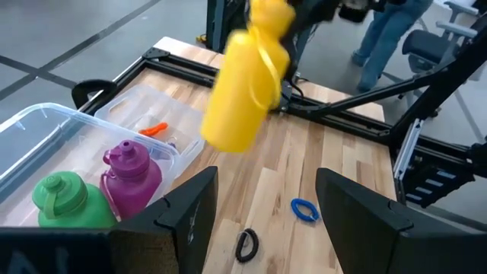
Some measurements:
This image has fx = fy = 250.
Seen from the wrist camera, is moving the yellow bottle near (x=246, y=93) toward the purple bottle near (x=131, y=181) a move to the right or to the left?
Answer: left
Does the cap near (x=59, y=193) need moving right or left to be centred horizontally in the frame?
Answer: right
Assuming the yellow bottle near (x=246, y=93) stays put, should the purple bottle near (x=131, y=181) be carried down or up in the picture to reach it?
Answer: up
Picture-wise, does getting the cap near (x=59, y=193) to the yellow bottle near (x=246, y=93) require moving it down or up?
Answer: up
